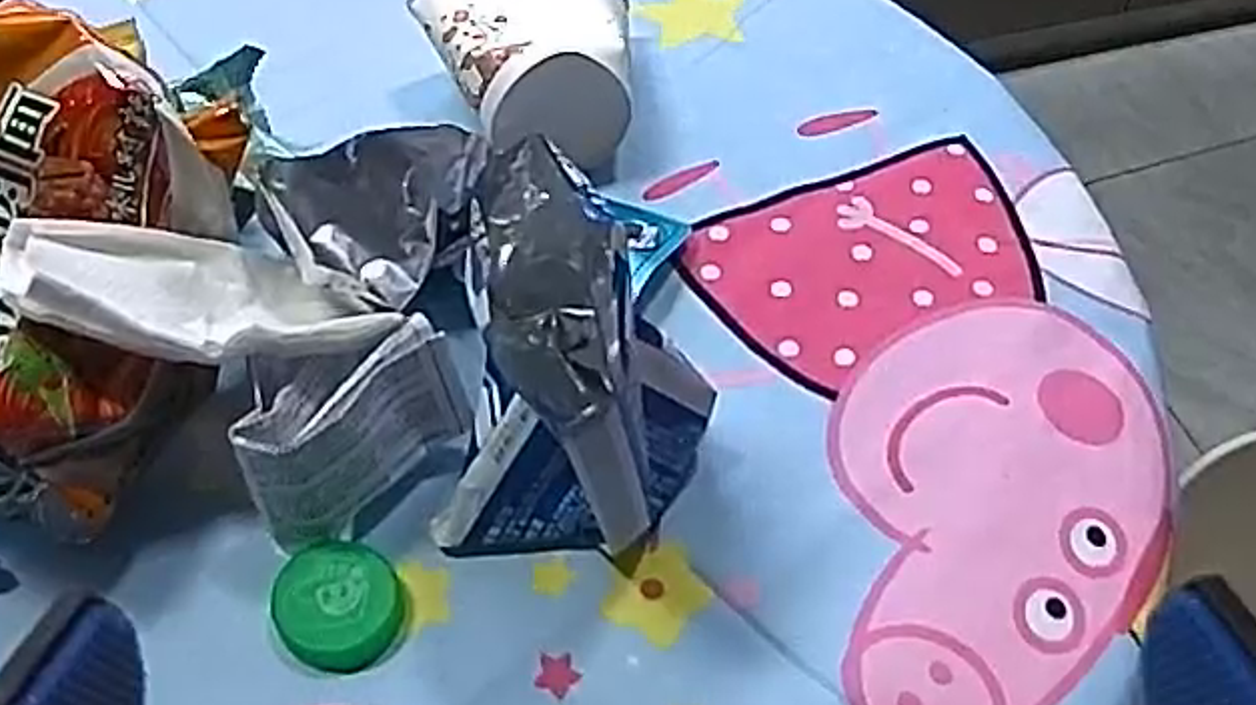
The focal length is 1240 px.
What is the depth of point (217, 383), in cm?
34.9
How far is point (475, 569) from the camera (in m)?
0.328
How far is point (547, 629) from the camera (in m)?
0.315
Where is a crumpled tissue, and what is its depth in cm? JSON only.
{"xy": [149, 295], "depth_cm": 31.6}
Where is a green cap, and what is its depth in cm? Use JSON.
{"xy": [337, 605], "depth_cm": 30.9}
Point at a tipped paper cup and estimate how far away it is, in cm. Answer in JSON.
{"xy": [537, 55], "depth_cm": 40.6}
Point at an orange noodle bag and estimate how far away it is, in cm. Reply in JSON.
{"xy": [7, 253], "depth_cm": 30.4}
